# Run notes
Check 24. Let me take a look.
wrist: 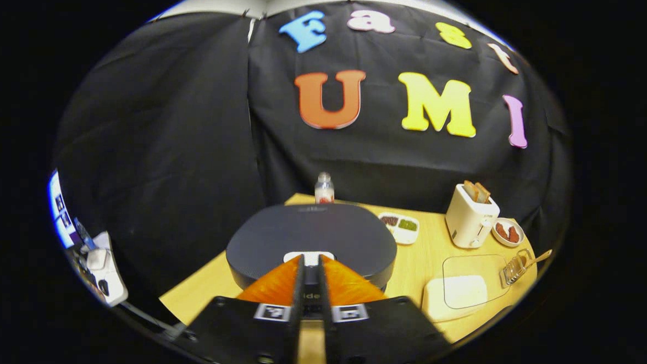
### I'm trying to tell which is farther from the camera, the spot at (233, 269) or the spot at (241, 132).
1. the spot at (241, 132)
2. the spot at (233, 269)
1.

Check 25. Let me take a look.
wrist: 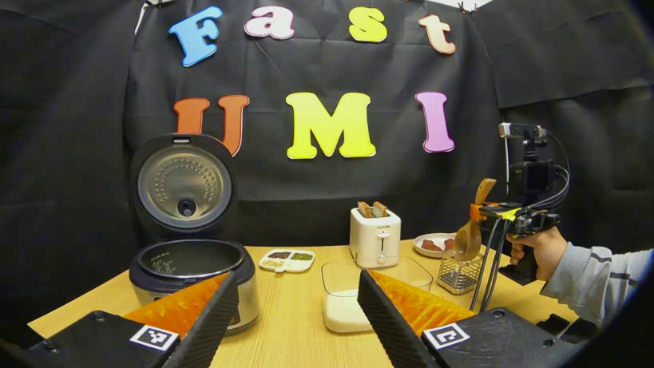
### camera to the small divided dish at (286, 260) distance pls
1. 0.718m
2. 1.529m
1.

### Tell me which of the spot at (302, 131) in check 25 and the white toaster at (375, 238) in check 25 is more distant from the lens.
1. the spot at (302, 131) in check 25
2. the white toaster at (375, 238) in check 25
1.

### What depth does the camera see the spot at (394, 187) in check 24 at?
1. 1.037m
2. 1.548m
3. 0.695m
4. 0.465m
3.

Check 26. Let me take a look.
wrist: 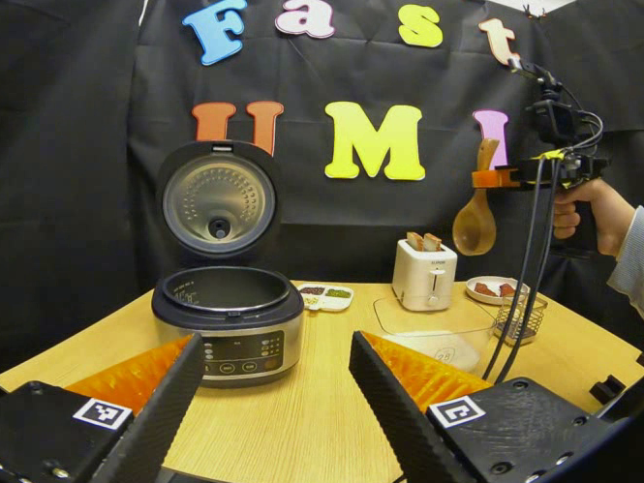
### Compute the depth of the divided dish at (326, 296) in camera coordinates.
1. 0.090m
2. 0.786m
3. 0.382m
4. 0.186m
2.

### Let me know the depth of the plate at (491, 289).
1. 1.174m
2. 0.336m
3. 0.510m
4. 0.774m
4.

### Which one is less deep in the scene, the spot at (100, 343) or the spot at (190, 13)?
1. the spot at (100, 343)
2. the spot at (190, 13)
1.

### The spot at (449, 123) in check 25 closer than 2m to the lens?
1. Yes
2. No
1.

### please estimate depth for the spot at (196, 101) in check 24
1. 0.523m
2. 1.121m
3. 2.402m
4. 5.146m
1.

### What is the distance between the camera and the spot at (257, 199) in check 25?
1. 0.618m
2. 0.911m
2.

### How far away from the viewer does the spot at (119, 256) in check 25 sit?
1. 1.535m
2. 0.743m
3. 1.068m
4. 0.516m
2.

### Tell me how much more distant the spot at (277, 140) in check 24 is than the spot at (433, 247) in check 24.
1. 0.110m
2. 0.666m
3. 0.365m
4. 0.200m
3.

